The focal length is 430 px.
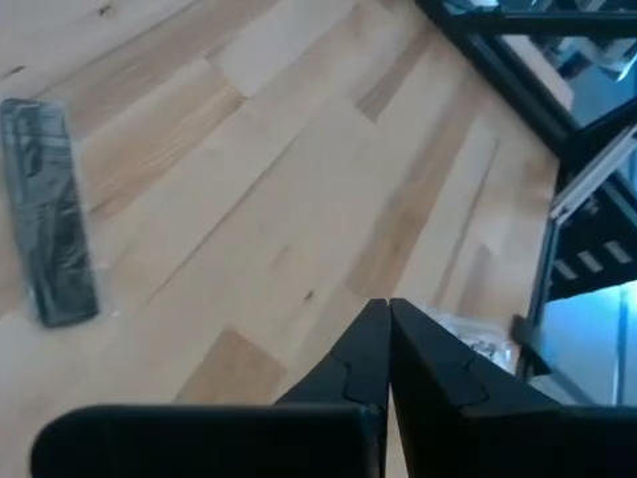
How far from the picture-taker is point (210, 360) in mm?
248

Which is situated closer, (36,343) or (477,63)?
(36,343)

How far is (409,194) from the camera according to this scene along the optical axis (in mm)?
379

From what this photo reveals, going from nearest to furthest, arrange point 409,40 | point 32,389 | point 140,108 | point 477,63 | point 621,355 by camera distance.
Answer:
point 32,389 < point 140,108 < point 409,40 < point 477,63 < point 621,355

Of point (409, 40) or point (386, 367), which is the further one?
point (409, 40)

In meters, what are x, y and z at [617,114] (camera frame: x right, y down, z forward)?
(0.357, -0.148, 0.481)

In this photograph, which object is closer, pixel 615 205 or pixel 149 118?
pixel 149 118

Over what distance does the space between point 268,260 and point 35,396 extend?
0.14 metres

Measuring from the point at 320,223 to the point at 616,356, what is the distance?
2.30 m

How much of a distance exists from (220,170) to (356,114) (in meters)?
0.15

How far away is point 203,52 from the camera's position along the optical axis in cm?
32.4

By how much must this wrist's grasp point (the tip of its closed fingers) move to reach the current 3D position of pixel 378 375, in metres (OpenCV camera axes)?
(-0.010, 0.001, -0.043)

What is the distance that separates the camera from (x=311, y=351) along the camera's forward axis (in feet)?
0.92

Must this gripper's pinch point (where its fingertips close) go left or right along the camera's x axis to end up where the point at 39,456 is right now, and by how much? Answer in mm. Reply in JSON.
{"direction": "left", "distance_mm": 42}

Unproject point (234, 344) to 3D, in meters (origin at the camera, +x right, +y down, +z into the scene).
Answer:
(-0.049, 0.062, 0.258)

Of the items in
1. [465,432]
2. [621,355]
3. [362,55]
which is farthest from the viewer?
[621,355]

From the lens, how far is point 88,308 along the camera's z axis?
9.01 inches

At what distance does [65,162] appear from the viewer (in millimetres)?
249

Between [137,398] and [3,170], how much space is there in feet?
0.45

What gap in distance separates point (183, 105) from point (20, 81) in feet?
0.29

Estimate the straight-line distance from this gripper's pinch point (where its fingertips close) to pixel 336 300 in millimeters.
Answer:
196

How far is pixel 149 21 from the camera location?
12.22 inches

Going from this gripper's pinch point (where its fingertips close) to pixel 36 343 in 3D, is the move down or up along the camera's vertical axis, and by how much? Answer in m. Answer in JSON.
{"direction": "down", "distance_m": 0.029}

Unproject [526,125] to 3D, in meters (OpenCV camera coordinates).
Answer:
(0.269, -0.147, 0.535)

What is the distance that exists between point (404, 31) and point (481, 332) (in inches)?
13.24

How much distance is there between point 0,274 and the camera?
21.7 centimetres

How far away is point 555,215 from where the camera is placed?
0.49 metres
